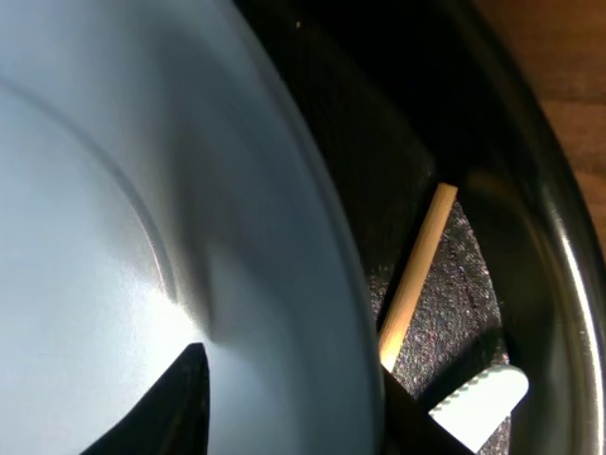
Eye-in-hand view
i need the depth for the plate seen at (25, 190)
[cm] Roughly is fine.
10 cm
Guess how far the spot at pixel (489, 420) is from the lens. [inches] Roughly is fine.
4 in
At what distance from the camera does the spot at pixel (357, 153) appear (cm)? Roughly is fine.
10 cm
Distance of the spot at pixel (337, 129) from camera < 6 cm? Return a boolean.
false
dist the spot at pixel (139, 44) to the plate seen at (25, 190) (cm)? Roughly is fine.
5 cm
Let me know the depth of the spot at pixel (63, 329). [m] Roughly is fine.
0.11 m
